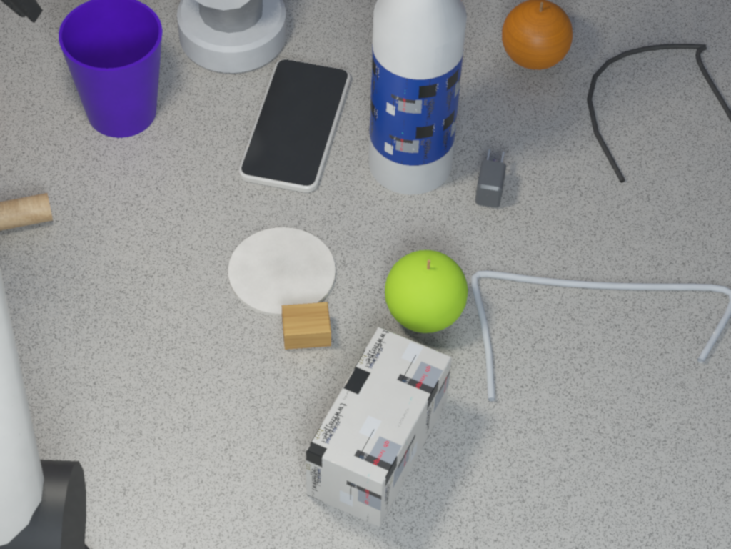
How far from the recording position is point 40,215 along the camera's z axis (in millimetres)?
1427

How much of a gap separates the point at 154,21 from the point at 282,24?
0.14m

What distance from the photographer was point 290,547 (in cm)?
126.4

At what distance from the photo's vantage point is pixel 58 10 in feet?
5.24

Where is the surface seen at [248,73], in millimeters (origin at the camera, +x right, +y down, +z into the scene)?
(-111, -190, 1555)

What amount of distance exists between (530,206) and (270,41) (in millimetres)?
293

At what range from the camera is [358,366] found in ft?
4.20

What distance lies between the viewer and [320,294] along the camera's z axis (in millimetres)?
1400

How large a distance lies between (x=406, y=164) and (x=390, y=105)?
71mm

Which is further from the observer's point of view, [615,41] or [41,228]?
[615,41]

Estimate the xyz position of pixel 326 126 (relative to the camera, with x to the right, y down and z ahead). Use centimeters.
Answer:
(-3.6, -13.5, 150.7)

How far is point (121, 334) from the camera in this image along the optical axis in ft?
4.52

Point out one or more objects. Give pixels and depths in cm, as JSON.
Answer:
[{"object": "coaster", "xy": [280, 270], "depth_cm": 141.5}, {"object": "block", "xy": [306, 325], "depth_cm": 135.8}]

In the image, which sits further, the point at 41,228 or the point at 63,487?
the point at 41,228

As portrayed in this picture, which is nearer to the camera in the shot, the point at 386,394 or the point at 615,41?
the point at 386,394

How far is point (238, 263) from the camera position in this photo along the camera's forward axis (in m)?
1.42

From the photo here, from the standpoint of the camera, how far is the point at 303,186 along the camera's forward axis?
146.5 centimetres

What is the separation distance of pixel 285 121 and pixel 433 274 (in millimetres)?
254
